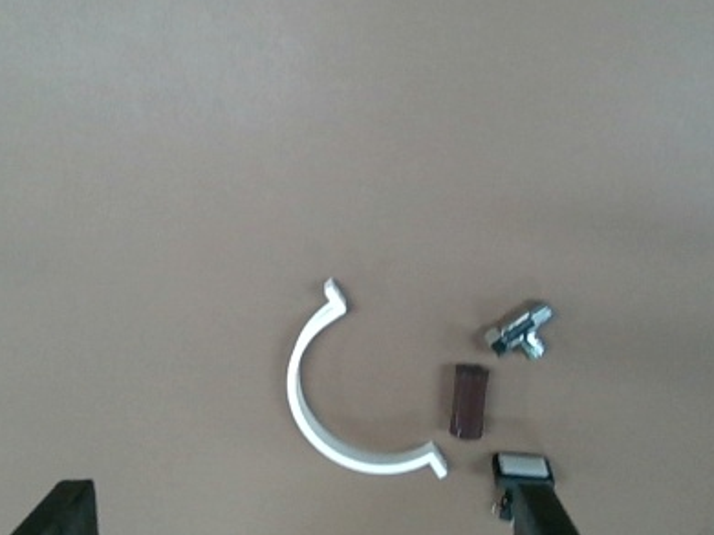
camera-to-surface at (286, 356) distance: 63.7 cm
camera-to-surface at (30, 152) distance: 61.1 cm
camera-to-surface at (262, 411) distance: 64.9 cm
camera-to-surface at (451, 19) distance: 56.9 cm
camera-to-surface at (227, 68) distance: 58.7 cm
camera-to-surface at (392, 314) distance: 62.3 cm
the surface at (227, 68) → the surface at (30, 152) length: 19.0 cm
